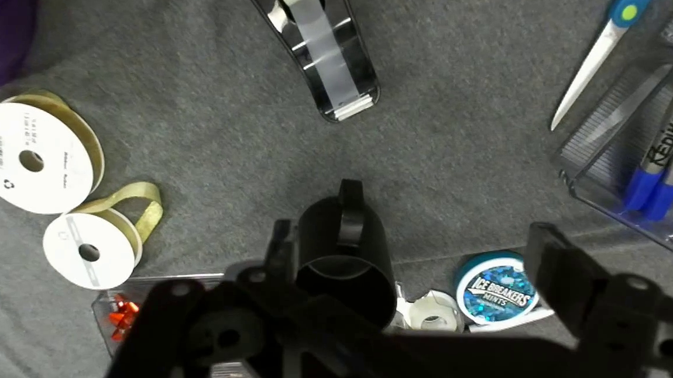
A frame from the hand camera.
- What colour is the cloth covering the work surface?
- The cloth is grey.
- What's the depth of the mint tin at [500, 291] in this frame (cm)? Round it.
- 42 cm
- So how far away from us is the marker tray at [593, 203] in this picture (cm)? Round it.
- 38 cm
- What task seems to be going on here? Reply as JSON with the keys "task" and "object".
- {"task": "grasping or moving an object with the gripper", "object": "black mug"}
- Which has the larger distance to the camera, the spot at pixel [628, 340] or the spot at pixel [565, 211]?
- the spot at pixel [565, 211]
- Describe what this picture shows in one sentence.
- A dark gripper is over a cloth-covered surface with a mug between its fingers, surrounded by ribbon spools, a tape dispenser, scissors, a round container of mints and clear trays, one of them holding markers.
